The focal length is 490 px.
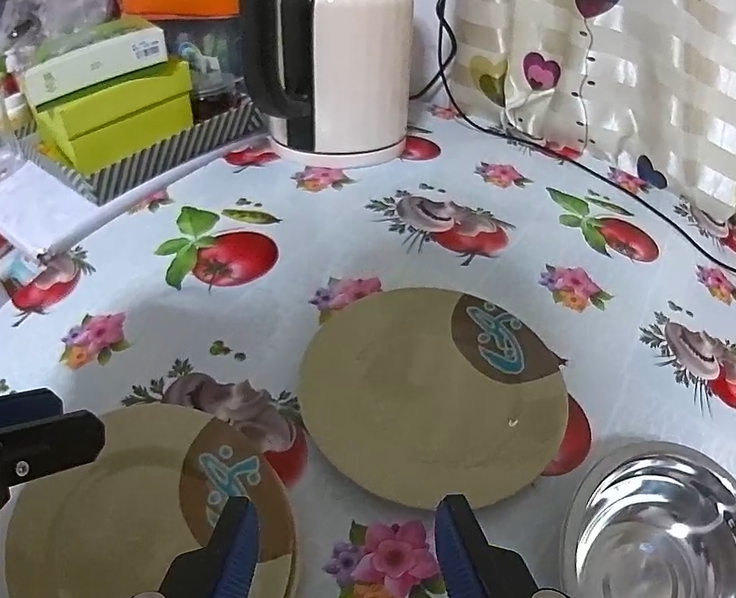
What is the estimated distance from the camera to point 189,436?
8.86 inches

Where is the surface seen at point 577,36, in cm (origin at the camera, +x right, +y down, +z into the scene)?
(21.8, -28.3, 42.9)

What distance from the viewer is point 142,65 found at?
0.418m

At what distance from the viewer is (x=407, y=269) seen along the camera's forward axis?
1.162ft

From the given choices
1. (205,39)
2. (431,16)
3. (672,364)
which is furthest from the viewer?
(205,39)

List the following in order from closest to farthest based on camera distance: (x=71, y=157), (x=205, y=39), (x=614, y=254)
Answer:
(x=614, y=254) → (x=71, y=157) → (x=205, y=39)

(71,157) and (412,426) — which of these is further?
(71,157)

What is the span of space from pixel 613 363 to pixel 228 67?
0.543 metres

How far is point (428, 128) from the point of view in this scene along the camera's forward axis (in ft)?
1.828

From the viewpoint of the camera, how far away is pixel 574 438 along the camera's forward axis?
0.835 ft

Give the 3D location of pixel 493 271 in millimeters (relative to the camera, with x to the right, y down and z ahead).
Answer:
(94, -22, 357)

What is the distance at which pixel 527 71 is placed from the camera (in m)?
0.533

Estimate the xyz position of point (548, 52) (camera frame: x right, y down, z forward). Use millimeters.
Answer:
(211, -299, 500)

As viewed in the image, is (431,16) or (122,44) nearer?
(122,44)

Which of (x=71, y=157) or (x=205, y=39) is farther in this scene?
(x=205, y=39)

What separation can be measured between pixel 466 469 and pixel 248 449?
107mm

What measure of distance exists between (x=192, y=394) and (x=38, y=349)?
0.138 metres

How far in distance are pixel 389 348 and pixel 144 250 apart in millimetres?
224

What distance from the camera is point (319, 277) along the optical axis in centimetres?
34.5

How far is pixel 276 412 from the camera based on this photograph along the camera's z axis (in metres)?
0.261

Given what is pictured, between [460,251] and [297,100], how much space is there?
0.200 metres

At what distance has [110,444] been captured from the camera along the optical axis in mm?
223

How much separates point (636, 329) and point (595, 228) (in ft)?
0.436
